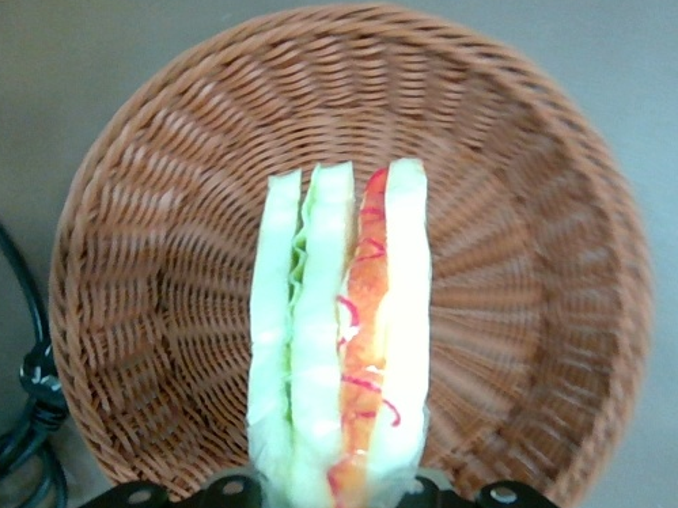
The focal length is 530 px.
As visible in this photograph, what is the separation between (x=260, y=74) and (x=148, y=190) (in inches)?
3.36

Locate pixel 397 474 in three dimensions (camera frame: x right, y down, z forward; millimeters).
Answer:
(13, 50, 117)

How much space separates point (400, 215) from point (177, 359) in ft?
0.696

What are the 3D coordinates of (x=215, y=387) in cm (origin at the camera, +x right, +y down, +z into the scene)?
(-7.1, 7.7, 30.6)

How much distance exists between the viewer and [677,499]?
0.292m

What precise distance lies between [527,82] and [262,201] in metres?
0.147

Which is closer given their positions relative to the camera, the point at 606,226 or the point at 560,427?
the point at 606,226

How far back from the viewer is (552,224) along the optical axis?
26.7 cm

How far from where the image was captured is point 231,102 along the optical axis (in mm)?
276

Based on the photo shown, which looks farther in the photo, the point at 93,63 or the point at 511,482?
the point at 93,63

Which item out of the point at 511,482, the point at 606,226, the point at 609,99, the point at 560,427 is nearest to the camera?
the point at 511,482

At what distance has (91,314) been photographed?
27.8cm

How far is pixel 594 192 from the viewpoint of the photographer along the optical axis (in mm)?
235

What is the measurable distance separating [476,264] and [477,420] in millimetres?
89

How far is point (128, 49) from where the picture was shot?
0.315m

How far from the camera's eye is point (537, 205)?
0.892 feet

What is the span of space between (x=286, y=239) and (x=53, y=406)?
24.7 centimetres

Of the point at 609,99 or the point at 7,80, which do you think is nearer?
the point at 609,99

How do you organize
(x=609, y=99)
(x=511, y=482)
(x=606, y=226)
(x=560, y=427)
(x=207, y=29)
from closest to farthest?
1. (x=511, y=482)
2. (x=606, y=226)
3. (x=560, y=427)
4. (x=609, y=99)
5. (x=207, y=29)

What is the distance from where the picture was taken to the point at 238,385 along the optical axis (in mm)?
305

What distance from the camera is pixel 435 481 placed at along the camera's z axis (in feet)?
0.381

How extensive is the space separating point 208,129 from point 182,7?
82 mm

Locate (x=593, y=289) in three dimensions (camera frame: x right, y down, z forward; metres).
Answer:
(0.126, 0.018, 0.252)
